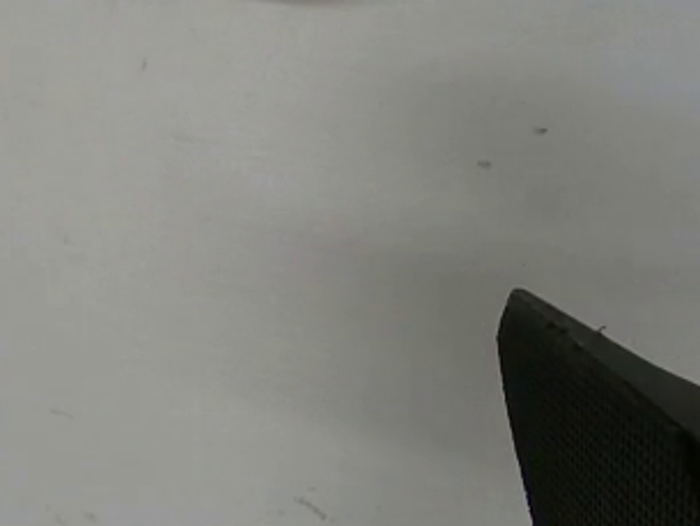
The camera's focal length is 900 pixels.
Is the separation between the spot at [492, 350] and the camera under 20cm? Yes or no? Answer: No
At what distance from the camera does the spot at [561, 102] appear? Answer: Close to 30.4cm.
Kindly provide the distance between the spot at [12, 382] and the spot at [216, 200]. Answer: Roughly 13.1cm in a straight line.
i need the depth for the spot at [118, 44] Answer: Approximately 32.1cm.
